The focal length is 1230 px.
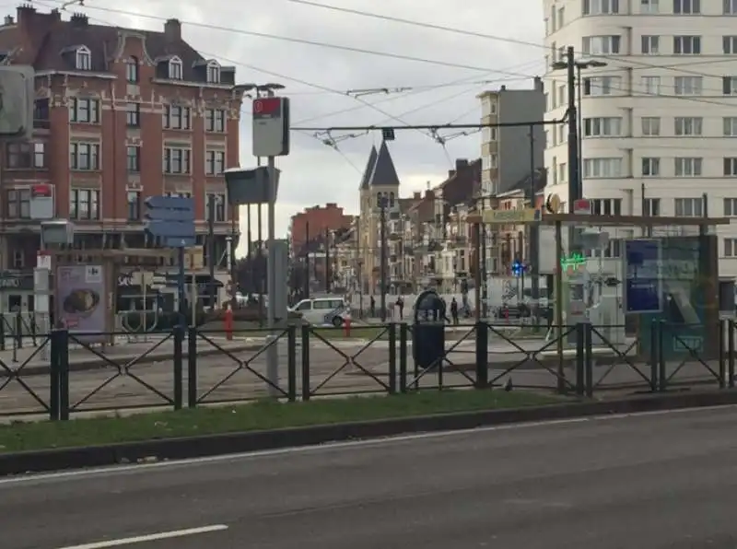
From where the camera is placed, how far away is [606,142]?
76.1 m

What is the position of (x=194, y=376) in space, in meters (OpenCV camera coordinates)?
(-2.30, 1.35, 16.23)

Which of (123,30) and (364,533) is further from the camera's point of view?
(123,30)

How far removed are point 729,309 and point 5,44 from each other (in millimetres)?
51488

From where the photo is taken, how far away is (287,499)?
10.1 meters

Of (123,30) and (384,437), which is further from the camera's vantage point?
(123,30)

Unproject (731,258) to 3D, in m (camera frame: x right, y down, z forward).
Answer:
(22.77, -1.01, 77.12)

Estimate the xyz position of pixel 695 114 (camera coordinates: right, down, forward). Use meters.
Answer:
(20.15, -9.86, 75.75)

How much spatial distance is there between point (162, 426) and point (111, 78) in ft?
221

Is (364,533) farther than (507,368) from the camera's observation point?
No

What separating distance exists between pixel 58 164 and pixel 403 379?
2449 inches

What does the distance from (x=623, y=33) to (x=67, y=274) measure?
163 ft

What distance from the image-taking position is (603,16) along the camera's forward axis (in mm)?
75062

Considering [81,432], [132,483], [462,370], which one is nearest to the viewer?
[132,483]

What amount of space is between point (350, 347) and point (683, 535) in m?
12.6

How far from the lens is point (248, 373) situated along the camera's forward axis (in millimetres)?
16984

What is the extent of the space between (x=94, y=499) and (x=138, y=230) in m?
70.4

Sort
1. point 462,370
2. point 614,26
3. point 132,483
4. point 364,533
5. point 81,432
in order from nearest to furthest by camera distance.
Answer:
point 364,533, point 132,483, point 81,432, point 462,370, point 614,26

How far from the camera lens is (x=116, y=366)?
1603 cm

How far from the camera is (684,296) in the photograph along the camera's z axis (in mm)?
21016

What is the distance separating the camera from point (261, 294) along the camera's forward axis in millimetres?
56469

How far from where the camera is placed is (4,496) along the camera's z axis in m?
10.5

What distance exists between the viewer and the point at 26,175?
7588 centimetres
